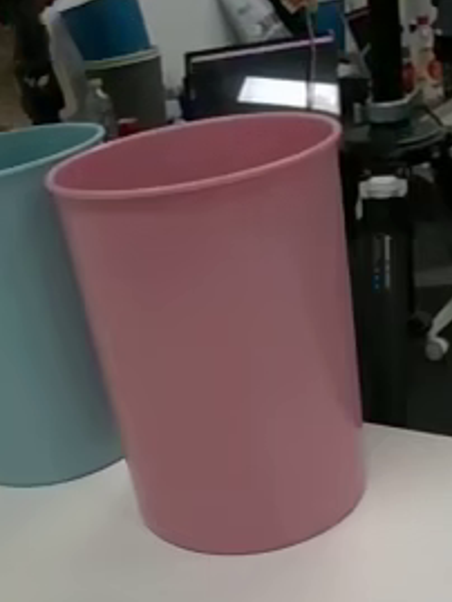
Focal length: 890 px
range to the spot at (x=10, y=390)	55.8 centimeters
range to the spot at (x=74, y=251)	46.6 centimeters
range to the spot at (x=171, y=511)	49.2 centimeters
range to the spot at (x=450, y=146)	81.5 centimeters
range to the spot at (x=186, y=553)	49.2 centimeters
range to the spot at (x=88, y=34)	188.0 centimeters
